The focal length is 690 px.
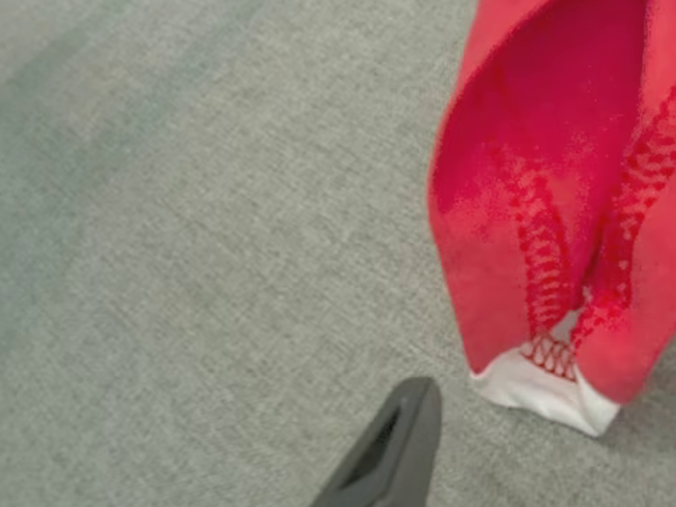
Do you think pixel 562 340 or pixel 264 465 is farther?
pixel 264 465

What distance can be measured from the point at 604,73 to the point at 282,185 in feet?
0.334

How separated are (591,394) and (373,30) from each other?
0.132 metres

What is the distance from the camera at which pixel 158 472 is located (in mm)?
154

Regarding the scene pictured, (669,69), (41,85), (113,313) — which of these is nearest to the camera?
(669,69)

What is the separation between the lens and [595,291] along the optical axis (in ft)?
0.312

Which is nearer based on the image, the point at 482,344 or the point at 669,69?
the point at 669,69

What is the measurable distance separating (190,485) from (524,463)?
0.230ft

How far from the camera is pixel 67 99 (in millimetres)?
250

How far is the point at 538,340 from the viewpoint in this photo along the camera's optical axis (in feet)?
0.350

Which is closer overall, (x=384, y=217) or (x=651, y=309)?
(x=651, y=309)

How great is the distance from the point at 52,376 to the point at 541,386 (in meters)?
0.124

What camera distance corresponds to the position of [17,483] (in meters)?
0.175

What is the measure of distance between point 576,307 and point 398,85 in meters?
0.097

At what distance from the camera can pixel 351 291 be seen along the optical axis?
0.498 feet

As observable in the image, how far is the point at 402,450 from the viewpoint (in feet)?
0.299

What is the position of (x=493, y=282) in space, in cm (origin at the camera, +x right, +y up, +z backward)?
(2.1, -0.4, -9.6)

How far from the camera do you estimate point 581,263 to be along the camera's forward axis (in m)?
0.095

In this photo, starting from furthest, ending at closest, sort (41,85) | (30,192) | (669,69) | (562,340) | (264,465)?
(41,85) → (30,192) → (264,465) → (562,340) → (669,69)

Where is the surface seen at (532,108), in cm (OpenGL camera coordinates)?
(2.5, 1.9, -9.1)

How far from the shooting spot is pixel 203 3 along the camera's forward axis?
0.806 feet

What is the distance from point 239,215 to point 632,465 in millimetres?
113

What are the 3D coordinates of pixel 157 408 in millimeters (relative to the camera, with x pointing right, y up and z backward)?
(-37, -34, -163)
